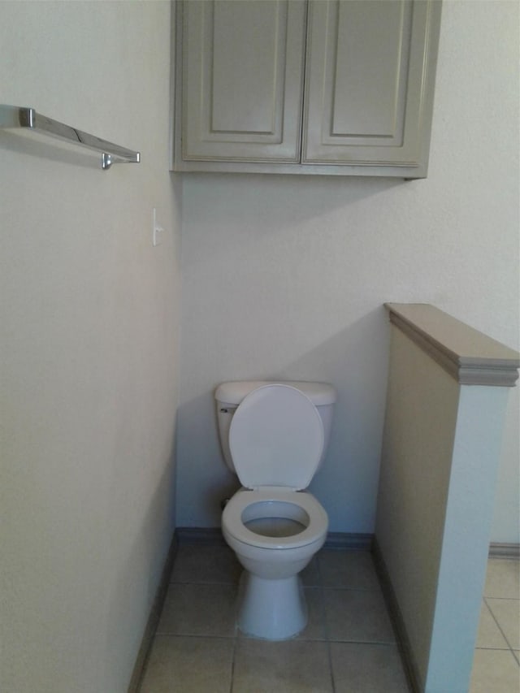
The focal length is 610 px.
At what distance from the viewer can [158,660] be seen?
1.85m

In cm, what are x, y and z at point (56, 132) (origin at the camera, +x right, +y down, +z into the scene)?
(-25, -27, 76)

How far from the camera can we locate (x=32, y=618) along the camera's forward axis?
2.96ft

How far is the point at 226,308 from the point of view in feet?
7.62

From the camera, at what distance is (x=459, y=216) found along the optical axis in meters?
2.23

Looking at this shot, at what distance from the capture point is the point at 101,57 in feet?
3.71

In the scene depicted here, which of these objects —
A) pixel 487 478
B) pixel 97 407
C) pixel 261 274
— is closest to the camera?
pixel 97 407

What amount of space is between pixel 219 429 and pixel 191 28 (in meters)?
1.37

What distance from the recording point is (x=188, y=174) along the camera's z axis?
2230mm

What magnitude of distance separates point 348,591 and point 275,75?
5.90 feet

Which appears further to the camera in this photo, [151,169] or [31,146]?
[151,169]

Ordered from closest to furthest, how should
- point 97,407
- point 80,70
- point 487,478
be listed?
point 80,70 → point 97,407 → point 487,478

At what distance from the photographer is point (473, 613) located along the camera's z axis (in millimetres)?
1594

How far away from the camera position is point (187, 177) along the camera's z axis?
2232 millimetres

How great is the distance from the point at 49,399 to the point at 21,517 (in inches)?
7.2

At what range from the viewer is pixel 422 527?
1.78m

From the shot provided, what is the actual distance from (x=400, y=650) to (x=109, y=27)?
1897 mm

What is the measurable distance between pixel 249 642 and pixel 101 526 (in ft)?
3.06

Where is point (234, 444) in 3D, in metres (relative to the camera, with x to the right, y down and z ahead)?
(-0.09, 0.36, 2.20)

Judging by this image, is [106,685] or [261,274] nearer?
[106,685]

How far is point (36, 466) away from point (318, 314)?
1.57 m

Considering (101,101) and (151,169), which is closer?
(101,101)

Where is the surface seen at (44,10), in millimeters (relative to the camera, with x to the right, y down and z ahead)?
(-305, -476, 860)
